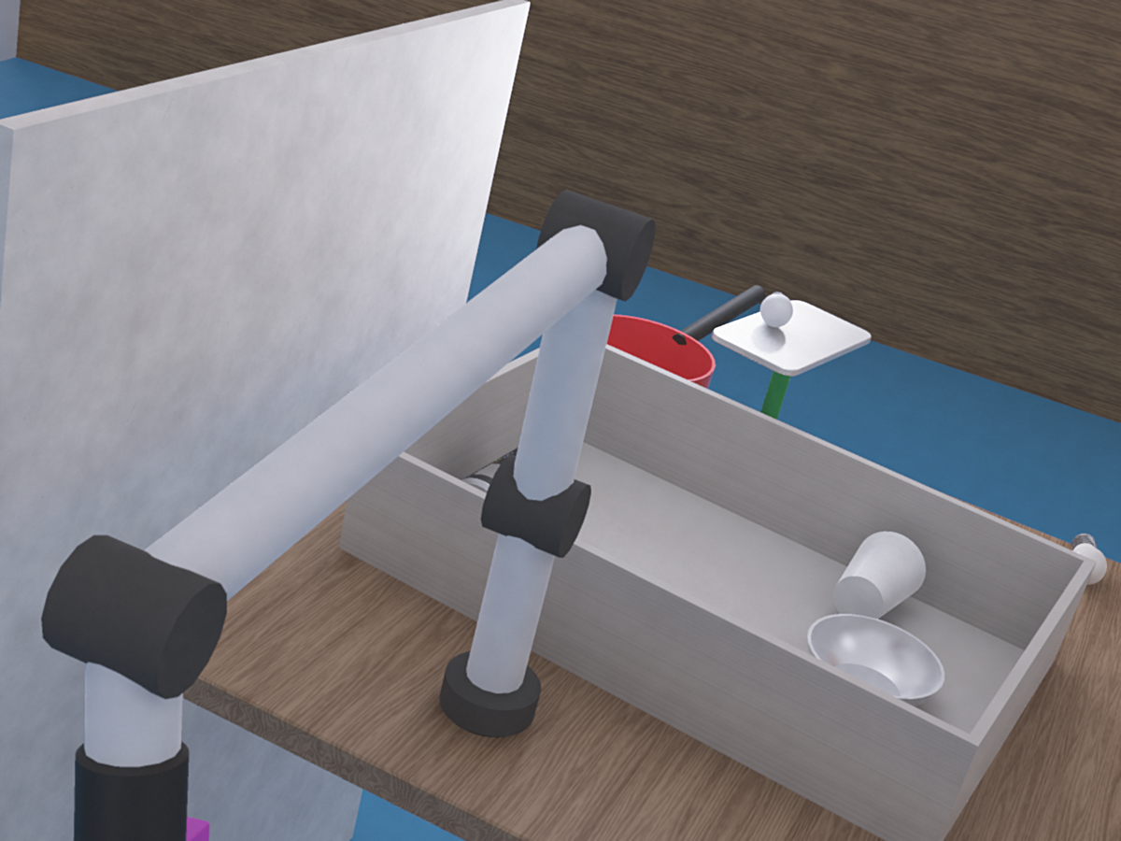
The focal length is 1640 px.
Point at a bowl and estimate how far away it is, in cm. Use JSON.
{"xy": [877, 655], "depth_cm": 155.0}
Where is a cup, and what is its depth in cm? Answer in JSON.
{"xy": [880, 576], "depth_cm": 158.7}
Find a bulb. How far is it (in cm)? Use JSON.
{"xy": [776, 310], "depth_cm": 181.2}
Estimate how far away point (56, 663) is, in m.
1.54
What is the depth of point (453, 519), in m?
1.46
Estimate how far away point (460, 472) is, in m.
1.68
